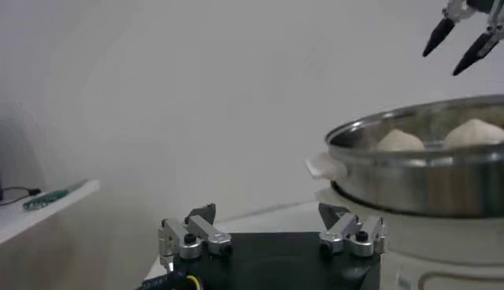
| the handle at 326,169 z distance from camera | 13.9 inches |
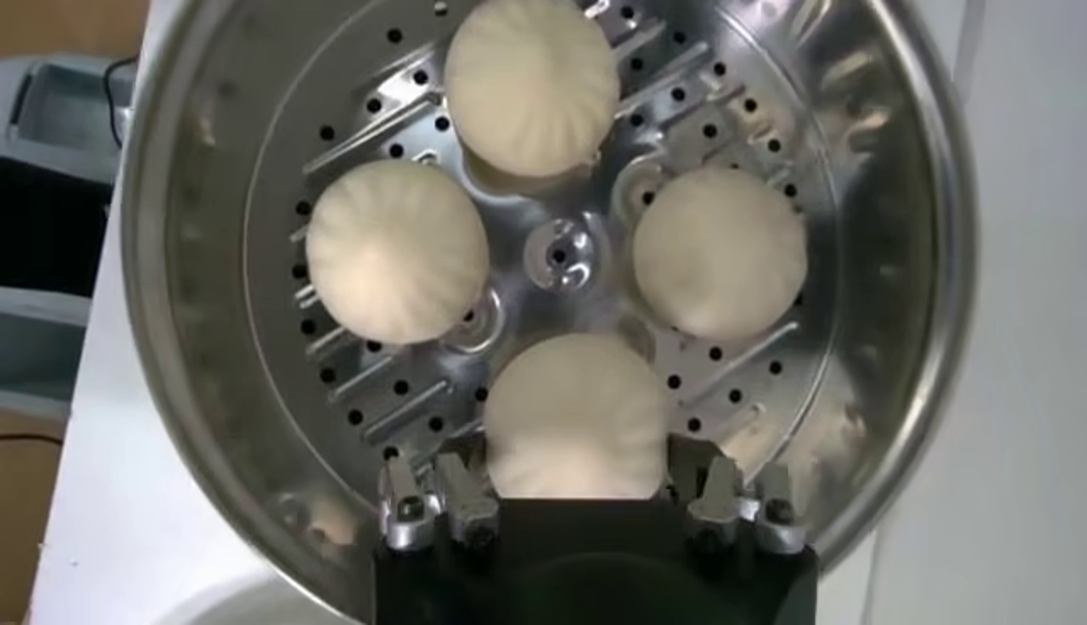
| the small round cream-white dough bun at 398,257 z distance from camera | 8.6 inches |
